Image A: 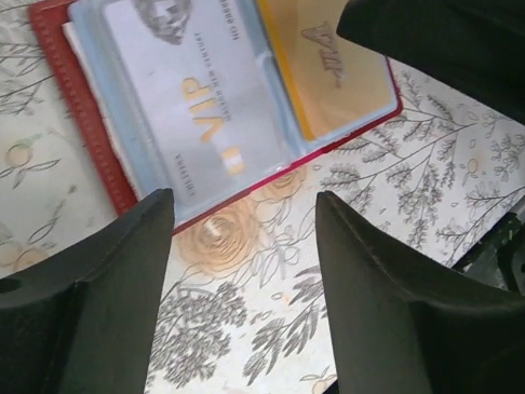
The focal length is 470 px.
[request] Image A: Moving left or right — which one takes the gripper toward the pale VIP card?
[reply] left
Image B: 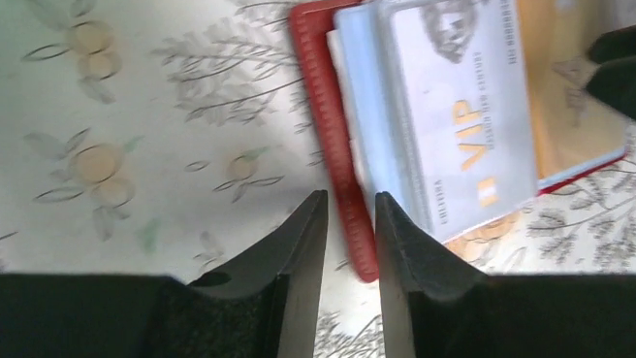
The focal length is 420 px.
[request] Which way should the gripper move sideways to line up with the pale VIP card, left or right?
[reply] right
